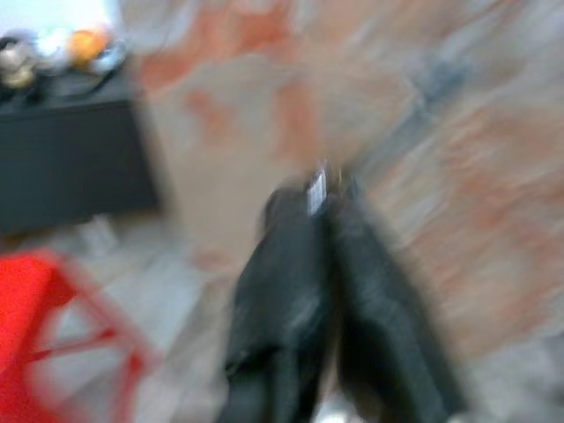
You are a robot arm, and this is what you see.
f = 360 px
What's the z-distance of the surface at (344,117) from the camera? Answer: 32.2 centimeters.
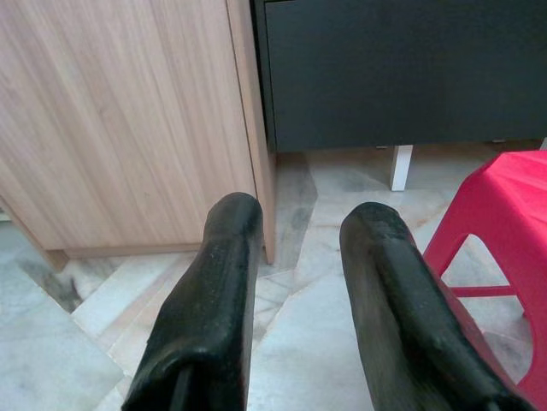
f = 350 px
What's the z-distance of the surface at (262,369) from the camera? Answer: 68.2 centimeters.
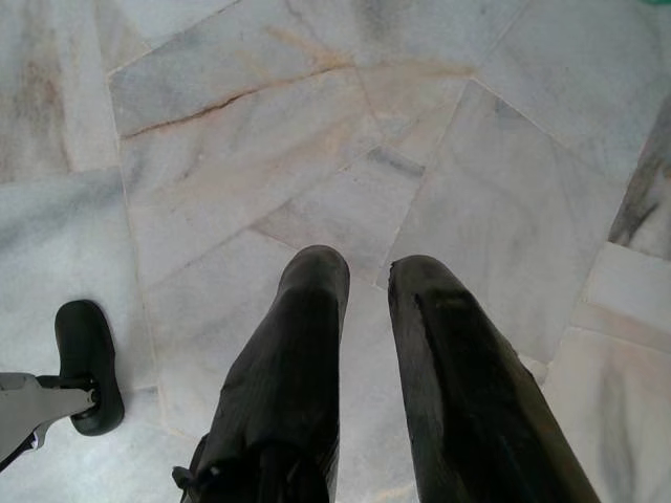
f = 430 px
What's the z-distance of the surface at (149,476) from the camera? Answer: 63.8 centimeters.
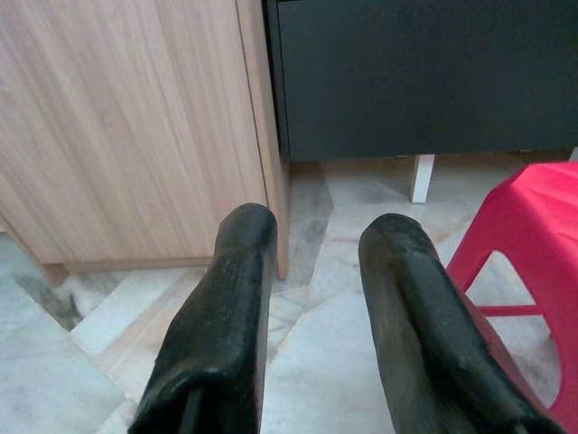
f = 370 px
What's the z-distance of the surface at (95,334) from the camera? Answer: 80.0 centimeters.
